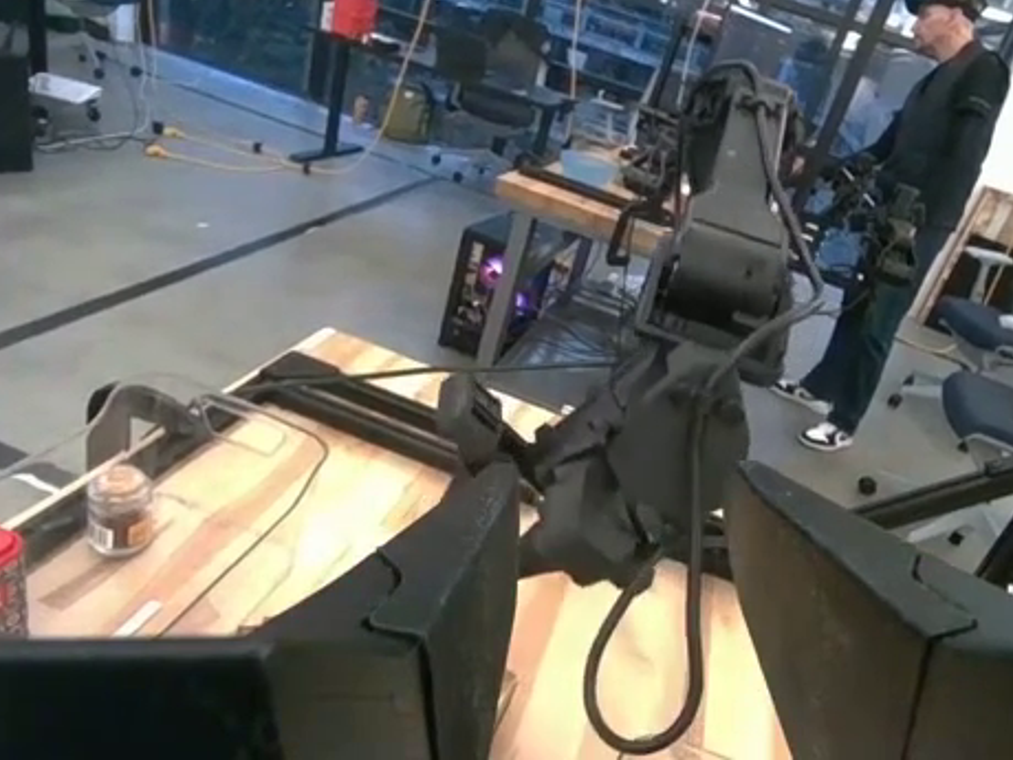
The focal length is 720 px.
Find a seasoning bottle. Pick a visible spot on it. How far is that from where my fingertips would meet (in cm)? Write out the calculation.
Where the fingertips would meet: at (634, 495), depth ≈ 11.0 cm
Seasoning bottle: at (120, 487), depth ≈ 50.8 cm
Ahead = object depth - fingertip depth = 50.8 - 11.0 = 39.8 cm
Right of the fingertips ≈ -33.3 cm
Down from the fingertips ≈ 6.6 cm
Distance = √(ahead² + right² + down²) = √(39.8² + (-33.3)² + 6.6²) = 52.3 cm
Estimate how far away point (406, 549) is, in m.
0.074
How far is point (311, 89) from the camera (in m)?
4.978
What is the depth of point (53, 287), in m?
2.499
